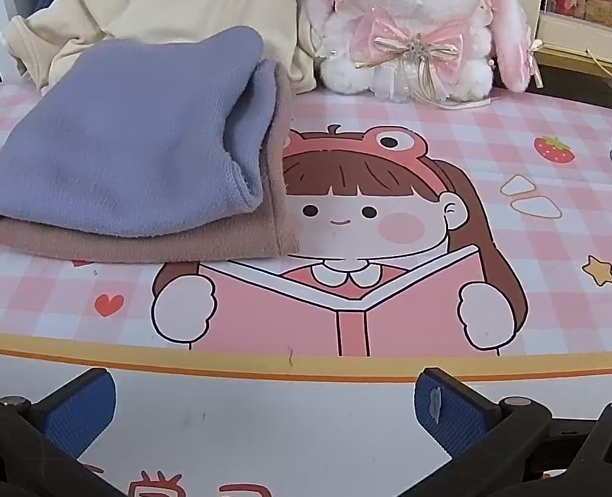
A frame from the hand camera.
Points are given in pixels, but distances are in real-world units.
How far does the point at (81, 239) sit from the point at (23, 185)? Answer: About 4.8 cm
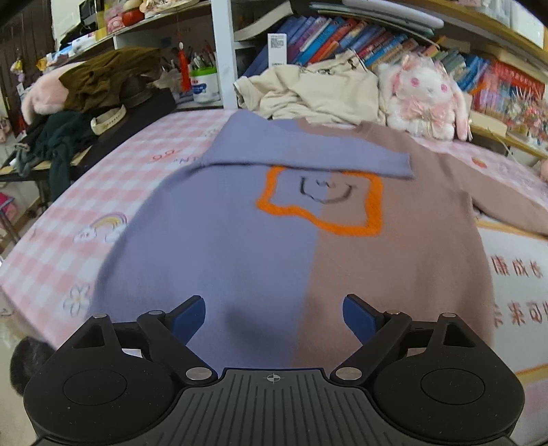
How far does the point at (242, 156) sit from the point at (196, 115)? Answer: About 31.5 cm
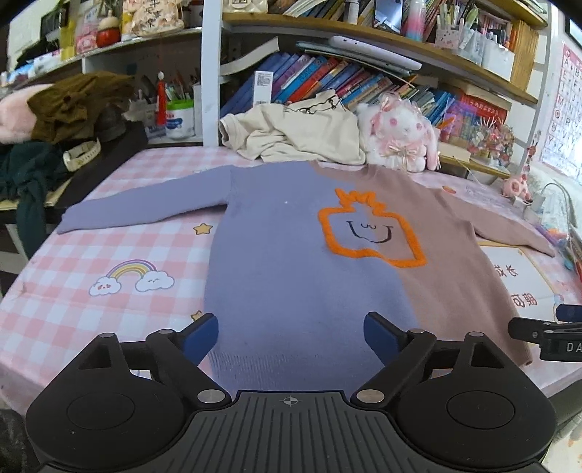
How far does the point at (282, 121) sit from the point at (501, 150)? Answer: About 67.0 cm
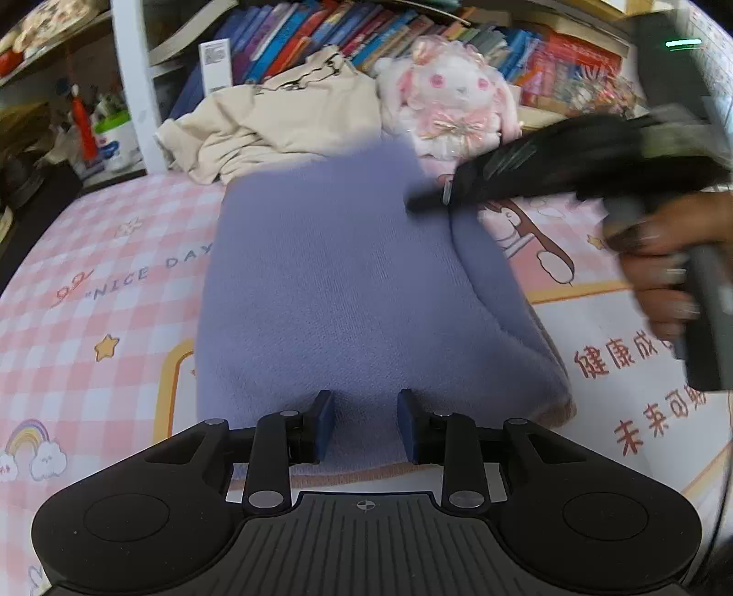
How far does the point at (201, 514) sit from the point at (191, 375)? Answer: About 16.8 cm
